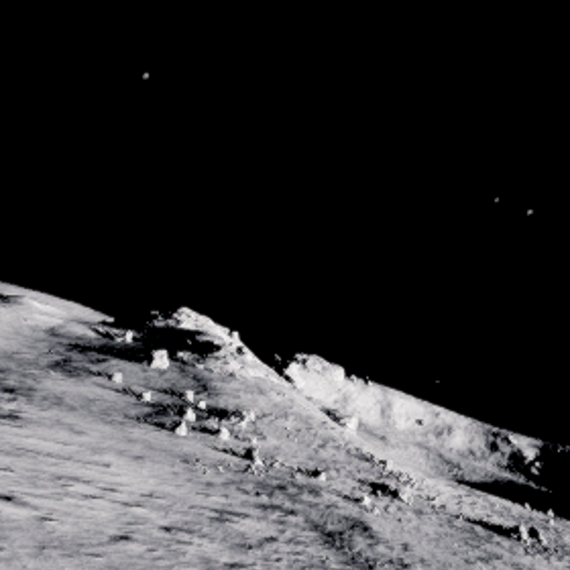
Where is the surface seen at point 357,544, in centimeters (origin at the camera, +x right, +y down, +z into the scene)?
(319, 1121, 2706)

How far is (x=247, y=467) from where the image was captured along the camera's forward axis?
42411 mm

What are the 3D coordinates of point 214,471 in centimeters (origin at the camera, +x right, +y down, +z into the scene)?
(-387, 1095, 3734)

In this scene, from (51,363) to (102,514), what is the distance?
213 ft

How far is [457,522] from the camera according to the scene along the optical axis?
5351 centimetres

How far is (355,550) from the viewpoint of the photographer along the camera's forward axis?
25326 millimetres

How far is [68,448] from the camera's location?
2832 cm

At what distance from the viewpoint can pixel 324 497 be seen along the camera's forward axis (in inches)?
1625

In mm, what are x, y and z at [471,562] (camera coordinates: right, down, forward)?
(9943, 14833, 33051)

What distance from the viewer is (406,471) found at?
77844mm

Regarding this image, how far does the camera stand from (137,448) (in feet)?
121

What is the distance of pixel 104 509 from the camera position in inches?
688

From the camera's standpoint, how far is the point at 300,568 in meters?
18.5
